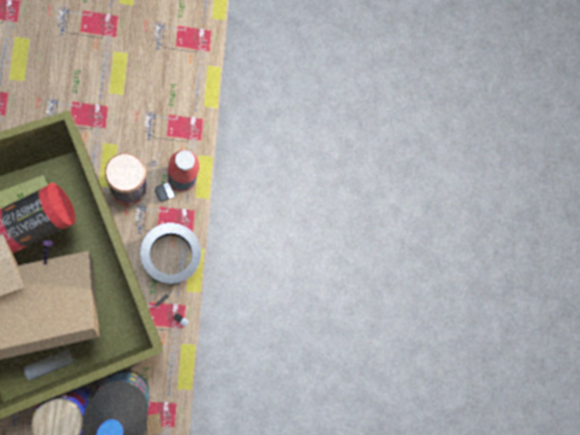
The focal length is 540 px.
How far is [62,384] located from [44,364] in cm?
15.2

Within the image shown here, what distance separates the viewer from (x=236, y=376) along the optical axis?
6.197 ft

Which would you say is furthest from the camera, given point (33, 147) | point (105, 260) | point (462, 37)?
point (462, 37)

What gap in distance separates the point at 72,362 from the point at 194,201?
0.36 metres

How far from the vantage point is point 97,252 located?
3.116 feet

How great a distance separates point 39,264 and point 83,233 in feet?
0.44

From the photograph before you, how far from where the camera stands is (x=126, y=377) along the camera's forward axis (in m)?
0.82

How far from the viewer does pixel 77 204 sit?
95.5 cm

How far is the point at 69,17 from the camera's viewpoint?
3.316 feet

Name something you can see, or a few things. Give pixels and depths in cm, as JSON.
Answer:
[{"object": "can", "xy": [126, 178], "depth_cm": 86.8}, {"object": "bottle", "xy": [25, 219], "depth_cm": 77.2}]

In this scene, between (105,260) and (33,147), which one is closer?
(33,147)

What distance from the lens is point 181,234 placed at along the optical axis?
94.8 centimetres

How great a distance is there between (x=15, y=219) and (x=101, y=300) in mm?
232

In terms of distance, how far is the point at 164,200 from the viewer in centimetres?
99.0

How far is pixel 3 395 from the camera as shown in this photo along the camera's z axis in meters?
0.87

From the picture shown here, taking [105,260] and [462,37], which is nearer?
[105,260]

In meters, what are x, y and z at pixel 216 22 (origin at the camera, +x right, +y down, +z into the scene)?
(-0.145, -0.382, 1.080)

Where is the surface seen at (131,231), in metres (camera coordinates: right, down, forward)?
(-0.293, 0.026, 0.974)
